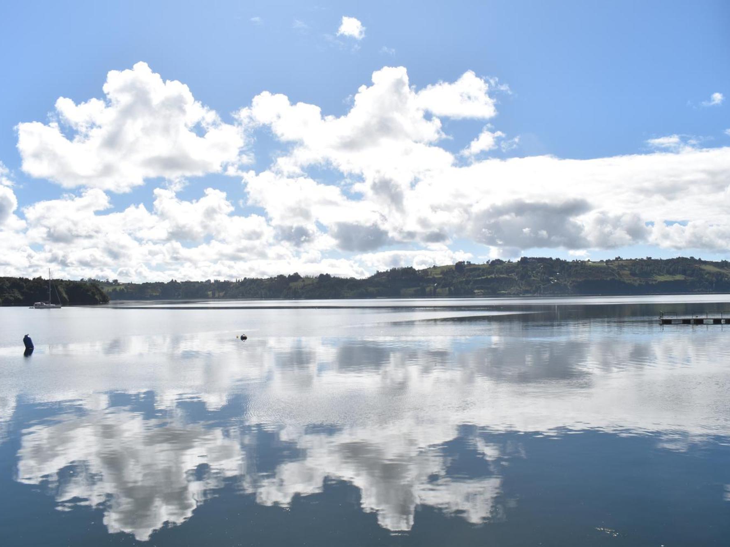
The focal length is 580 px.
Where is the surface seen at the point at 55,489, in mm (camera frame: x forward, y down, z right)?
(23058, 8460, -12075)

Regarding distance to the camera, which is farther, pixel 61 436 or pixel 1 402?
pixel 1 402

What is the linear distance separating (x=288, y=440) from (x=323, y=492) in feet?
26.0

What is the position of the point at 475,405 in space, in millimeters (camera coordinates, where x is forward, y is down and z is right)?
(37583, 8628, 7199)

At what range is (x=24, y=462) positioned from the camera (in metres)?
26.8

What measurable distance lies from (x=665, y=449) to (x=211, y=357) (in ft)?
181

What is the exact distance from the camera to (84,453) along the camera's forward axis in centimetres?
2806

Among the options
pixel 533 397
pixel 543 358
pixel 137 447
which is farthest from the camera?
pixel 543 358

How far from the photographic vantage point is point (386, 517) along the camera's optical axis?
19669mm

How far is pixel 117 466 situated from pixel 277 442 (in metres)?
7.31

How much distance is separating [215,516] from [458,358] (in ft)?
153

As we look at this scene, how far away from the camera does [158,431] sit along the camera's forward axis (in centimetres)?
3231

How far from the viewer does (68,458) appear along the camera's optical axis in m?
27.4

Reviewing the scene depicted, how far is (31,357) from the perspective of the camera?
2913 inches

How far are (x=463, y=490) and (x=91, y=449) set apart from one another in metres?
18.4

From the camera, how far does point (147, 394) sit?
44.4 meters

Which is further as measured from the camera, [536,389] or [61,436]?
[536,389]

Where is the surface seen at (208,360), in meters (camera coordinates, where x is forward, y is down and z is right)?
(68.30, 10.15, -18.17)

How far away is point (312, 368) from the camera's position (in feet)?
193

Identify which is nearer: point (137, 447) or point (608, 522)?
point (608, 522)

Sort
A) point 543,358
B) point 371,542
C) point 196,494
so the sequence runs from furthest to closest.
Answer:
point 543,358 → point 196,494 → point 371,542

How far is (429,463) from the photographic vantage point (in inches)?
987

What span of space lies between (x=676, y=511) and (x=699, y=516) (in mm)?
696
